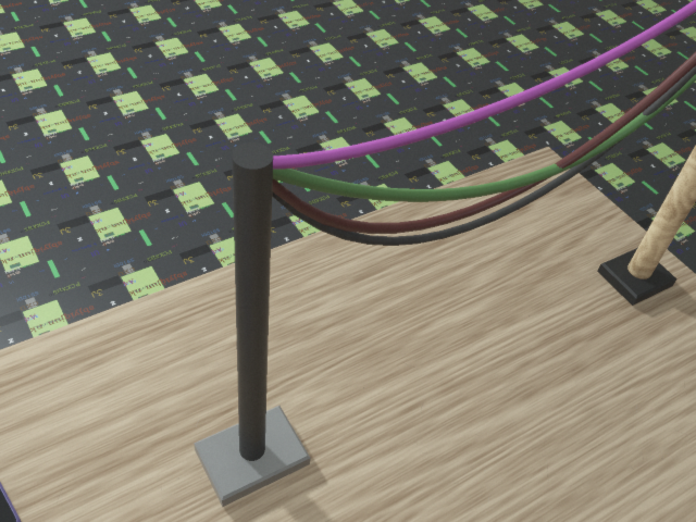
Is the camera closer to pixel (258,274) than to pixel (375,489)? Answer: yes
Please verify whether the lens is less than 850mm from pixel (128,200). Answer: no
What's the depth of pixel (471,227) in this frame? Reply in plain English. Answer: Seen from the camera, pixel (471,227) lies at a depth of 512mm.
Which is further off, pixel (227,33) or pixel (307,446)? Reply in plain English. Answer: Checking pixel (227,33) against pixel (307,446), the farther from the camera turns out to be pixel (227,33).
Depth of pixel (299,514) from the viewer? Reply in plain English. Answer: Looking through the camera, pixel (299,514) is about 562mm away.
